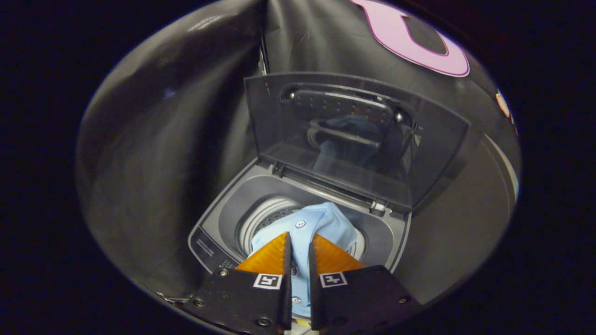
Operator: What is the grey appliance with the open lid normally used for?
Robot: Washing clothes and other laundry.
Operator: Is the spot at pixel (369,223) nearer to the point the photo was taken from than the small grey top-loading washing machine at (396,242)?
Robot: nope
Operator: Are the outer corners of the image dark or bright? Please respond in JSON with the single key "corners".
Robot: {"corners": "dark"}
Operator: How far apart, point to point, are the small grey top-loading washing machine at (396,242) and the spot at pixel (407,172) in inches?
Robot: 5.0 in
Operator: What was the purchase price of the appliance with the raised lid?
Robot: The purchase price cannot be determined from the photo.
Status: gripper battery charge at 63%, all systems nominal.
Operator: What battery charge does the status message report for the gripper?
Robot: The status message reports a gripper battery charge of 63%.
